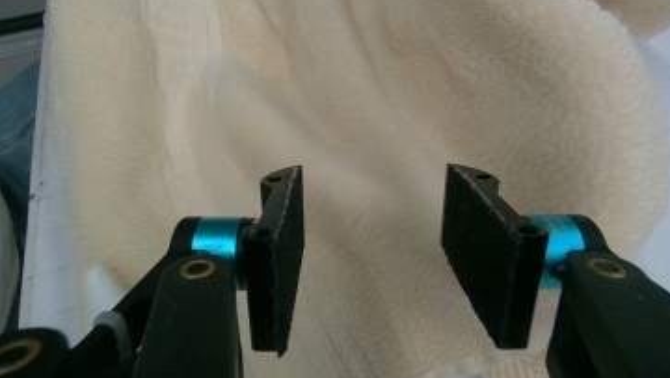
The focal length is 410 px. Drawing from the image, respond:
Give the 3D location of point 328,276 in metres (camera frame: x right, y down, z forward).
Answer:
(-0.003, 0.035, 0.163)

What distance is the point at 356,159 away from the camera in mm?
186

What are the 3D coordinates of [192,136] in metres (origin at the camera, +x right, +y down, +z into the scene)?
(-0.070, -0.026, 0.197)

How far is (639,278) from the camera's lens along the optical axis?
0.211ft

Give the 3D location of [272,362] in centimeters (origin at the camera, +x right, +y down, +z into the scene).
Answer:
(-2.3, 6.3, 14.8)

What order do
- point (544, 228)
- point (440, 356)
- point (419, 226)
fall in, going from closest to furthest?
point (544, 228)
point (440, 356)
point (419, 226)

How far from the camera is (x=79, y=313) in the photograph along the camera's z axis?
15.8 cm

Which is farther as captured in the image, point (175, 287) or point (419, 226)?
point (419, 226)

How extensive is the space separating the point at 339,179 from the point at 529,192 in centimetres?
7.7

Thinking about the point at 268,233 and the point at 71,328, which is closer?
the point at 268,233

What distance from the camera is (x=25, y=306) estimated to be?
161mm

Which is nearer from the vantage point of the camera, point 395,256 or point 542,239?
point 542,239

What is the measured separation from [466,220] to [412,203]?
0.078 metres

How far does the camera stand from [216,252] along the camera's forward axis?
0.075 m

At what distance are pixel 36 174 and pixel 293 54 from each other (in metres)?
0.140

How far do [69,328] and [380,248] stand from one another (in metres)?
0.125

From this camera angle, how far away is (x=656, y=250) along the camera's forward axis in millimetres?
164

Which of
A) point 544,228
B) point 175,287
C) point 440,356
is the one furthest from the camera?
point 440,356

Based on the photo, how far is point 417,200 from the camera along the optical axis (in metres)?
0.172

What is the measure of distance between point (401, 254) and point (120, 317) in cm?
12.1

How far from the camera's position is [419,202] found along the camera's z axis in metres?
0.171

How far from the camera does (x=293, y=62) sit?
21.5 cm

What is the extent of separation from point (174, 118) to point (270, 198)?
0.451 feet
